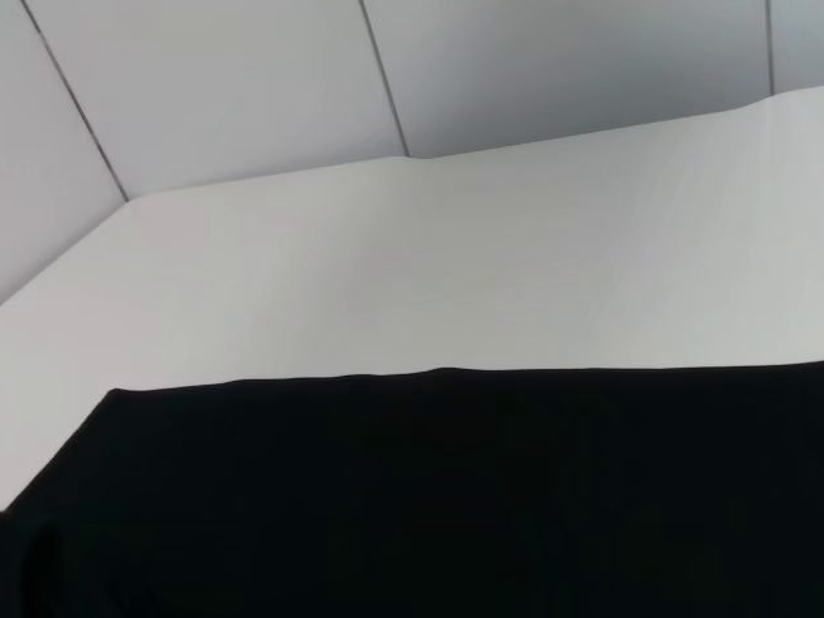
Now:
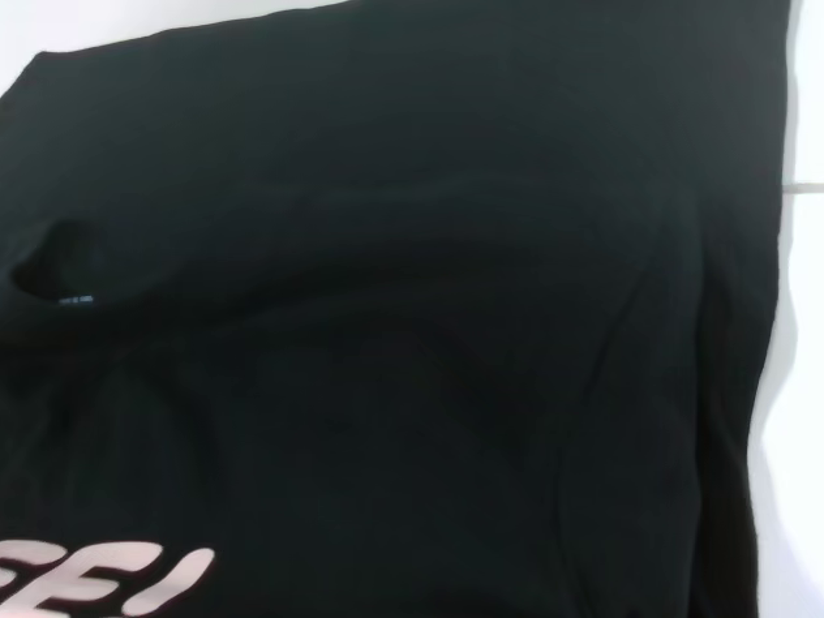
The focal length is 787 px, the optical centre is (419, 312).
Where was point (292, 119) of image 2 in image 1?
[365, 513]
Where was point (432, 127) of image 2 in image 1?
[515, 546]
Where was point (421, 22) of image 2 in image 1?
[492, 408]
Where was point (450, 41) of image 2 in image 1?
[524, 436]
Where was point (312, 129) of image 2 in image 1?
[386, 530]
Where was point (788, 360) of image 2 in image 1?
out of view
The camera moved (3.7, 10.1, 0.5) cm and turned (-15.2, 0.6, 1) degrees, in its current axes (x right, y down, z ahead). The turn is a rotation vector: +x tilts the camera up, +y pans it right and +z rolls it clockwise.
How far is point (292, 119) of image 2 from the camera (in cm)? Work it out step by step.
In image 1: (365, 513)
Lens distortion: small
Without the rotation = (365, 513) rotated by (15.2, -0.6, -1) degrees = (360, 301)
Disparity in y = 301 - 119 = 182 px
Pixels from centre = 301 - 312 = -11 px
Depth = (focal length × move down - pixels from centre × move ahead) / disparity = (787 × 10.1 - (-11) × 0.5) / 182 = (7948.7 - (-5.5)) / 182 = 7954.2 / 182 = 43.7 cm
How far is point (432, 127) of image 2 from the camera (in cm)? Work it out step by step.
In image 1: (515, 546)
Lens distortion: small
Without the rotation = (515, 546) rotated by (15.2, -0.6, -1) degrees = (505, 329)
Disparity in y = 329 - 127 = 202 px
Pixels from centre = 329 - 312 = 17 px
Depth = (focal length × move down - pixels from centre × move ahead) / disparity = (787 × 10.1 - 17 × 0.5) / 202 = (7948.7 - 8.5) / 202 = 7940.2 / 202 = 39.3 cm
